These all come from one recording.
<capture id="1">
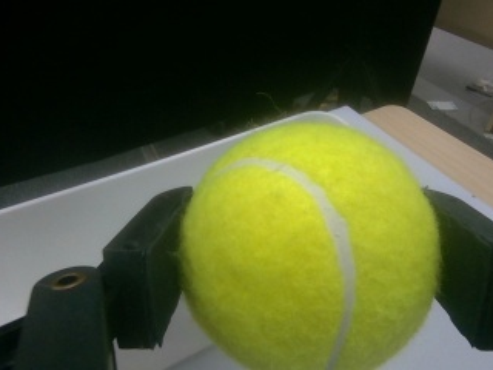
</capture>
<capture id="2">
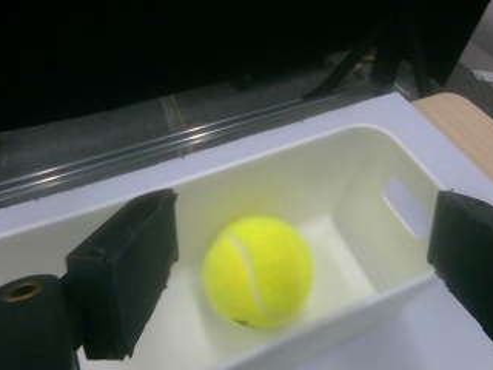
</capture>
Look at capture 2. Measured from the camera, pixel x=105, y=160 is 1.19 m away.
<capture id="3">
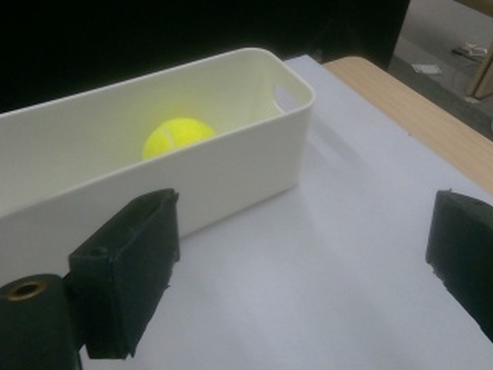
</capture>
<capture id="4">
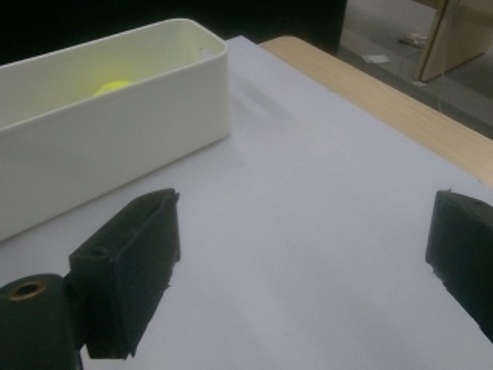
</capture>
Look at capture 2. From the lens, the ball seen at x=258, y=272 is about 0.19 m away.
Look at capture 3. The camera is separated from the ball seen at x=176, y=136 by 0.28 m.
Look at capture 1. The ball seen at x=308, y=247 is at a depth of 0.07 m.
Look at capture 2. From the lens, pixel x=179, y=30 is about 1.04 m away.
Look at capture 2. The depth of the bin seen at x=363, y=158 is 0.21 m.
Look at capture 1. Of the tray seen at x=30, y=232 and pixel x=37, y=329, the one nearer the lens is pixel x=37, y=329.
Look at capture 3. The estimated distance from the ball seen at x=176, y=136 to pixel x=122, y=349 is 0.22 m.
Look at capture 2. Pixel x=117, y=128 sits 1.30 m from the camera.
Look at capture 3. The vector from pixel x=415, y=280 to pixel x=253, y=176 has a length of 0.15 m.
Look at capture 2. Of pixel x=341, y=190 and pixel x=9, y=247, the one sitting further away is pixel x=341, y=190.
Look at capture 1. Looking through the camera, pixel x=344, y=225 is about 0.07 m away.
